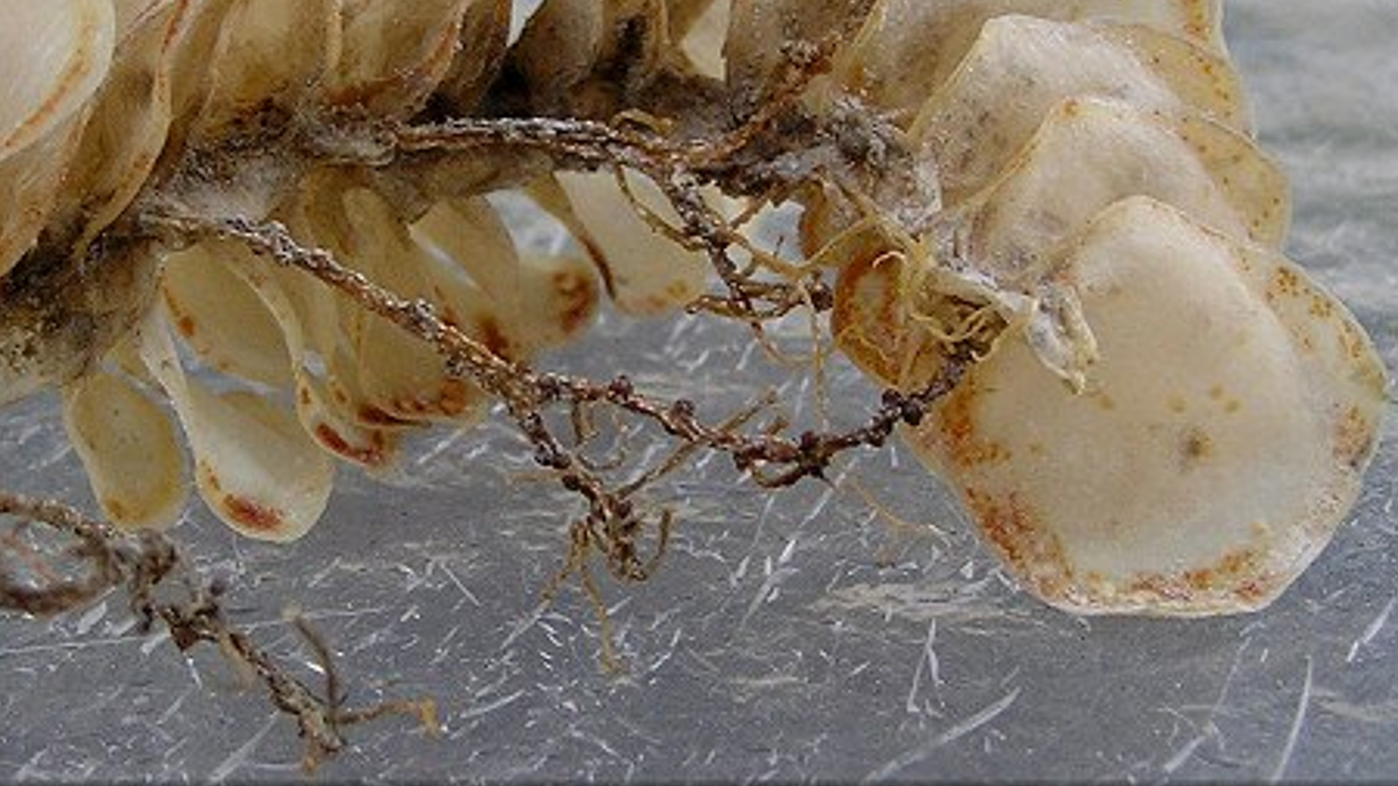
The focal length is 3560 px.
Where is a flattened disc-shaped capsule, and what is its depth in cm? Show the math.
Location: (1169, 424)
Endpoints: (977, 523), (1356, 324)
Apparent span = √((1356 − 977)² + (523 − 324)²) = 428 px
Physical span ≈ 1.9 cm
Depth = focal length × physical span ÷ apparent span = 3560 × 1.9 ÷ 428 = 15.8 cm
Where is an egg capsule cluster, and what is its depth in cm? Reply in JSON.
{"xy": [582, 17], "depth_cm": 16.9}
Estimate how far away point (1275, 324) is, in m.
0.160
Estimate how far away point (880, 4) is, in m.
0.167
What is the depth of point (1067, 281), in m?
0.160
